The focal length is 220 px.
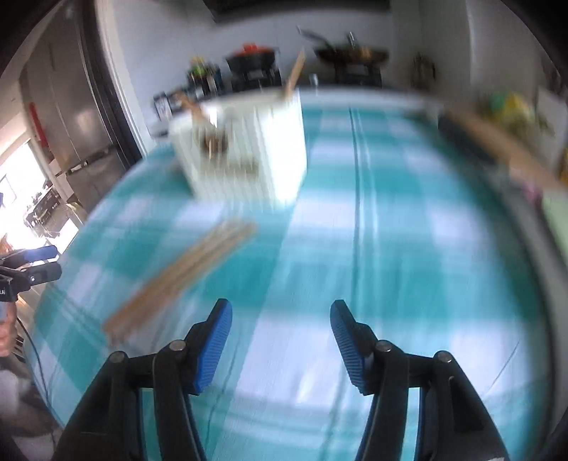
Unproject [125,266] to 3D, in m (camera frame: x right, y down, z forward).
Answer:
(-0.219, 0.031, 0.251)

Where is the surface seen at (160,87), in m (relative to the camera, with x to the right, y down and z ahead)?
(-0.540, -0.715, 0.683)

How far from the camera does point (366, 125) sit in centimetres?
44.4

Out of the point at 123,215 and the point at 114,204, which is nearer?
the point at 123,215

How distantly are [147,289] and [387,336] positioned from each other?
257 mm

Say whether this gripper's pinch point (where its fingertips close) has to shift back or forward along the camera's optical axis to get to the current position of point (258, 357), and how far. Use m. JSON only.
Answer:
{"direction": "forward", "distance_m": 0.031}

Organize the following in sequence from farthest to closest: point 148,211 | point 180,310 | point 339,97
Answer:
point 339,97
point 148,211
point 180,310

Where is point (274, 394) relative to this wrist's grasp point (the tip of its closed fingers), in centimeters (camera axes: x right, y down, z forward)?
(-0.5, 7.8, 0.9)

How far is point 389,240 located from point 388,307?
0.080 metres

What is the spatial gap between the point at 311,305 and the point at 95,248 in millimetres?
385

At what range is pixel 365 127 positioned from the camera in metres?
0.434

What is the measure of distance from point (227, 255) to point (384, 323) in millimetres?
174

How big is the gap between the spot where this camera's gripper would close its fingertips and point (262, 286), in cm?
7.9

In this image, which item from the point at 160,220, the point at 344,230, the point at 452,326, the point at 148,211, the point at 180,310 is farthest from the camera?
the point at 148,211

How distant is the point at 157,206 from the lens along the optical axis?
0.336 m

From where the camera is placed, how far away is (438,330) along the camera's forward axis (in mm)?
144

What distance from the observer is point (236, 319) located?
186mm

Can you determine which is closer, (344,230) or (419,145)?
(344,230)

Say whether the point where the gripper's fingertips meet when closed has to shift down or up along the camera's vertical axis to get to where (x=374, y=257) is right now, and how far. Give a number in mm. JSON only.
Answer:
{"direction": "up", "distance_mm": 24}

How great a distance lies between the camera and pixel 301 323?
176mm

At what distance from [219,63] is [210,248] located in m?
1.227

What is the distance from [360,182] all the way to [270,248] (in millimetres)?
166

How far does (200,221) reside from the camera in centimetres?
28.5

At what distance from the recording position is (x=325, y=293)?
191 millimetres

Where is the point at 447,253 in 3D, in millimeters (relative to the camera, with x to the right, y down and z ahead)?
(188, 9, 191)

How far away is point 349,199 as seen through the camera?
0.270 metres

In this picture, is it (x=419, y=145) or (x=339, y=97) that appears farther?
(x=339, y=97)
